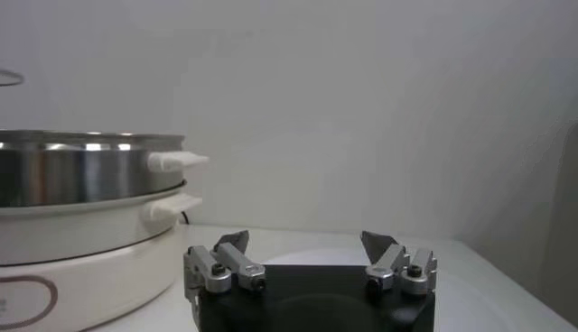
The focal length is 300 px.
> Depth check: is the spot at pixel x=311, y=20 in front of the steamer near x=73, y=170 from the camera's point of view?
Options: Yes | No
No
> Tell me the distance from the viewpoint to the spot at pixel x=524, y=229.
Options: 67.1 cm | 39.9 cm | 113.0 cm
67.1 cm
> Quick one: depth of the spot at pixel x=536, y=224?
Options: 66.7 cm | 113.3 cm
66.7 cm
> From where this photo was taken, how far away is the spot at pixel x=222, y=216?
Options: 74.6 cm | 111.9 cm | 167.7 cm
74.6 cm
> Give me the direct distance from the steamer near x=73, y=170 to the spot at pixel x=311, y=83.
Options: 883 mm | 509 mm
509 mm
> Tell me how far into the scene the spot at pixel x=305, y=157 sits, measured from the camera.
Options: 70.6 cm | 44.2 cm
70.6 cm
